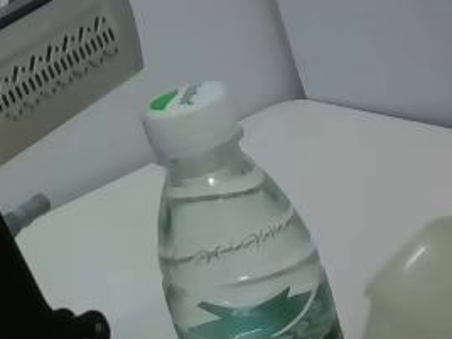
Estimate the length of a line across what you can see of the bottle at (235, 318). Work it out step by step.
Actual size ≈ 5.8 cm
Opposite edges: (178, 338), (329, 288)
Size in pixels = √((329 - 178)² + (338 - 288)²) = 159 px
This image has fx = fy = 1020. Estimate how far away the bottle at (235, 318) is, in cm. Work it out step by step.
Depth = focal length × actual size / size in pixels = 1020 × 5.8 / 159 = 37.2 cm
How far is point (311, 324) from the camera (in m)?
0.363
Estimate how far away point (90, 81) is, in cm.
37.3
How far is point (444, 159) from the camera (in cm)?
67.4
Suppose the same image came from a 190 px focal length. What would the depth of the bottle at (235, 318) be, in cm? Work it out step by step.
Depth = focal length × actual size / size in pixels = 190 × 5.8 / 159 = 6.9 cm
